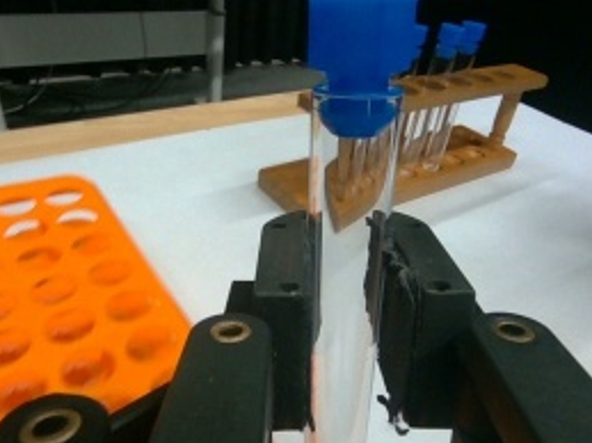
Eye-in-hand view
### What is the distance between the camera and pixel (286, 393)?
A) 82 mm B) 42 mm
A

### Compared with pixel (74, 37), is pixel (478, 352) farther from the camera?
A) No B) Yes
A

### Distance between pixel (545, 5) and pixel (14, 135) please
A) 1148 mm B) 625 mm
A

